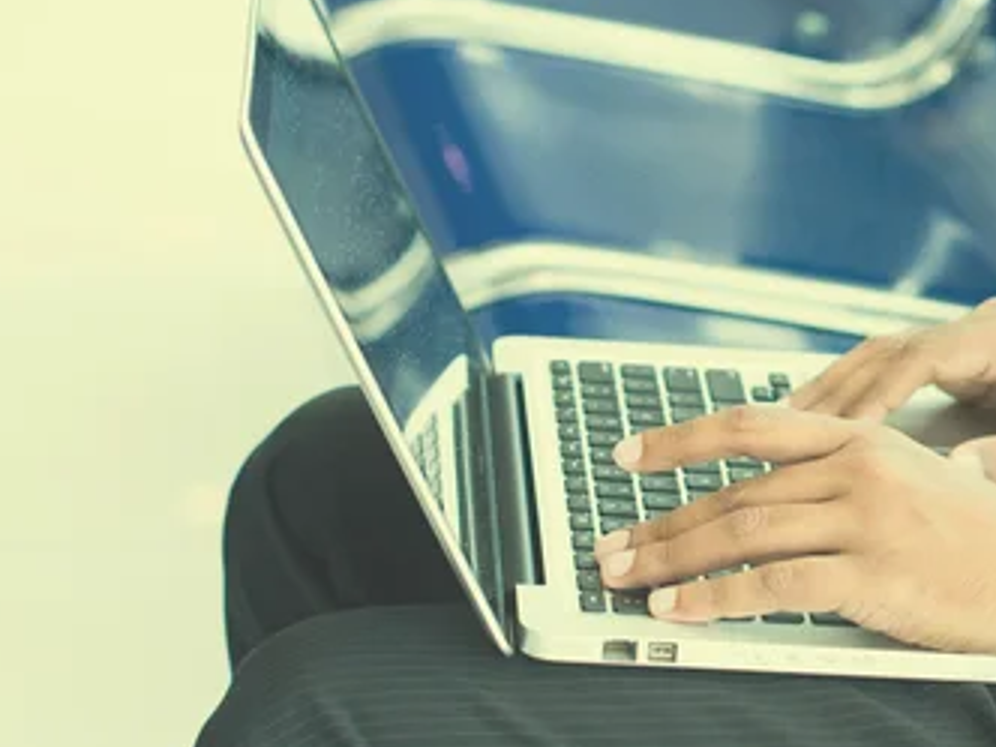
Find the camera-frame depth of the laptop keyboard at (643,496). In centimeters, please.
136.8 centimeters

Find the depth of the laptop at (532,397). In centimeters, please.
143.1 centimeters

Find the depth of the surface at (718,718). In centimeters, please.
124.9 centimeters

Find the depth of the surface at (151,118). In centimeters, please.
231.1 centimeters

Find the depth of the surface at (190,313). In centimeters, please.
207.5 centimeters

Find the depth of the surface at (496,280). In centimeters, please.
212.9 centimeters

